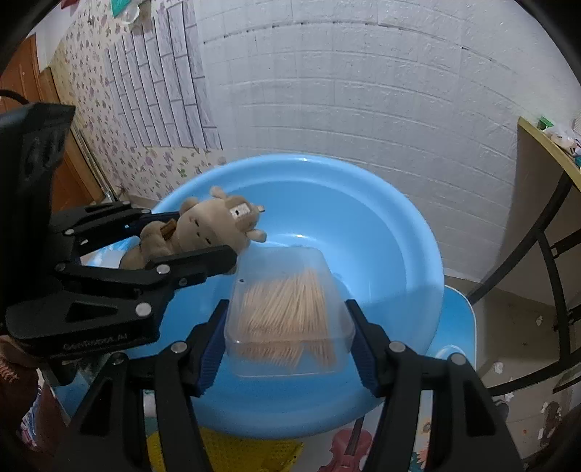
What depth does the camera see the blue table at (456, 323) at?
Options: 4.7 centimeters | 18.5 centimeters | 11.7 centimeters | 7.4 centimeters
18.5 centimeters
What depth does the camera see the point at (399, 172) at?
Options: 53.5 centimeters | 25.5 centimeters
53.5 centimeters
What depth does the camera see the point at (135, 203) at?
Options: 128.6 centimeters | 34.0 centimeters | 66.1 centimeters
128.6 centimeters
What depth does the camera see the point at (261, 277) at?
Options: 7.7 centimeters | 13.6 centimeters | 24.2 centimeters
13.6 centimeters
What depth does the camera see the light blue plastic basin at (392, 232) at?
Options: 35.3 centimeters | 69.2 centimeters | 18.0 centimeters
18.0 centimeters
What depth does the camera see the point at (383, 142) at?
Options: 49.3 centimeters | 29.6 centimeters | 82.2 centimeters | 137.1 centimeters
49.3 centimeters
